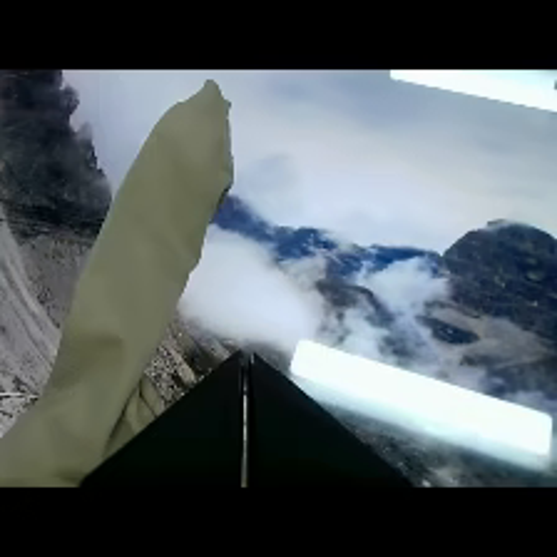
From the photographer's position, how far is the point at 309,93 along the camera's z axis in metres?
0.626

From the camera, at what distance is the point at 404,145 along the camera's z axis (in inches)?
24.14

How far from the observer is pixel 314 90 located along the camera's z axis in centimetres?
62.5

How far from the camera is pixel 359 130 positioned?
616 mm

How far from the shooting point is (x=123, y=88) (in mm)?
647

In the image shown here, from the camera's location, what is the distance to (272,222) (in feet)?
2.102

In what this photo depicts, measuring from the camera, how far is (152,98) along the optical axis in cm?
64.4
